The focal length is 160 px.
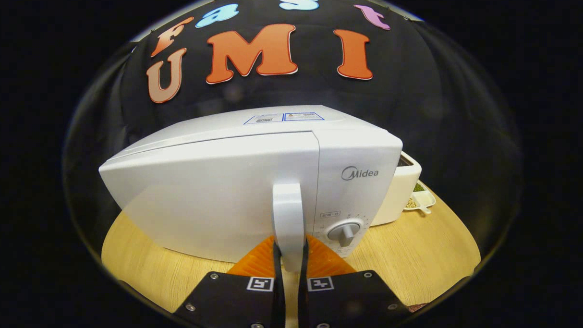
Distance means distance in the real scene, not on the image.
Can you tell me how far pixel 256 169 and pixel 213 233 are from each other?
117 millimetres

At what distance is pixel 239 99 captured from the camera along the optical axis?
507mm

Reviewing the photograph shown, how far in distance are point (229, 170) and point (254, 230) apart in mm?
82

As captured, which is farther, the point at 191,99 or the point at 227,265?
the point at 191,99

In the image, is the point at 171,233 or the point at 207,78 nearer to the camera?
the point at 171,233

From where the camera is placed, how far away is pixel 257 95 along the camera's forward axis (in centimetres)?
50.3

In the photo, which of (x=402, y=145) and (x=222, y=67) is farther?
(x=222, y=67)

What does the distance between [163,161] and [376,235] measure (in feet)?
1.222

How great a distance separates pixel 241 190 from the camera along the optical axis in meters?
0.118

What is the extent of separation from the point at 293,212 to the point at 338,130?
0.263ft

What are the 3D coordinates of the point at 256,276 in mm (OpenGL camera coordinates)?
(-22, -79, -71)

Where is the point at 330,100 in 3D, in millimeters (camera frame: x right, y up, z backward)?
(141, 269, -524)

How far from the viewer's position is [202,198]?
0.398 feet

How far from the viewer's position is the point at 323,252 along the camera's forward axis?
0.326 ft

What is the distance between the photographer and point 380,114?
0.544 metres

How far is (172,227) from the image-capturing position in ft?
0.496

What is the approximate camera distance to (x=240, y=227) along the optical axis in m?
0.143

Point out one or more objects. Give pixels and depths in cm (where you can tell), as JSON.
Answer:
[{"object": "wooden table", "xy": [425, 261]}, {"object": "round timer knob", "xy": [344, 232], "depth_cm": 14.2}, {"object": "white microwave", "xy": [209, 199], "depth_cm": 12.2}]
